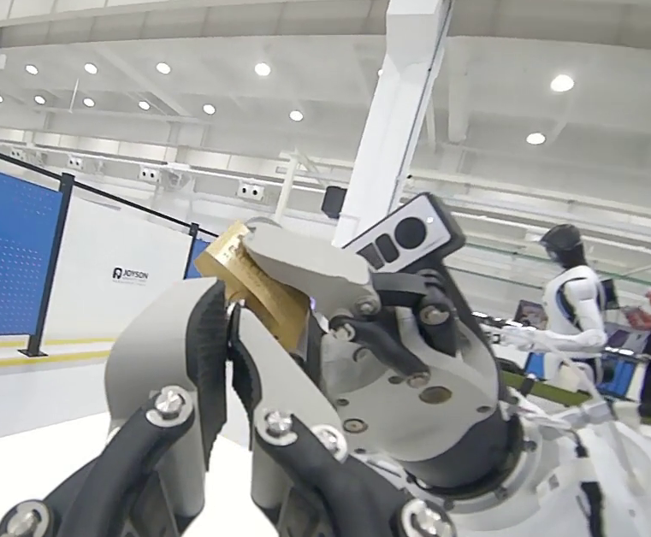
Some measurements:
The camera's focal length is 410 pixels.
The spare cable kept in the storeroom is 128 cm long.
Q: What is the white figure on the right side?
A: It is a humanoid robot with a black head.
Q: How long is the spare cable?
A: 128 cm
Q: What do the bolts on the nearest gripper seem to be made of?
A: Shiny metal
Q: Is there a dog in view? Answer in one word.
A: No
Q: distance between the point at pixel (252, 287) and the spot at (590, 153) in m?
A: 7.29
